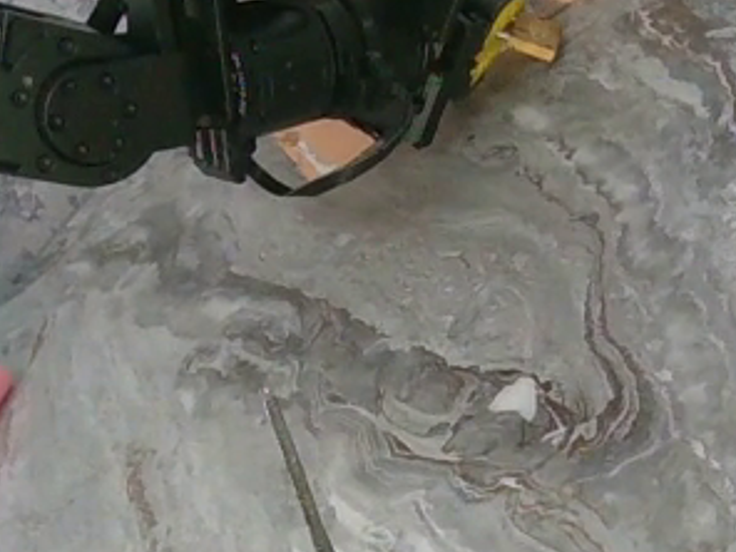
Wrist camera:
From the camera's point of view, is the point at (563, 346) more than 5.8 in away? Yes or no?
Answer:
Yes
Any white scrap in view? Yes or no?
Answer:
Yes
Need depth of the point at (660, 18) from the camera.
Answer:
About 18.7 in
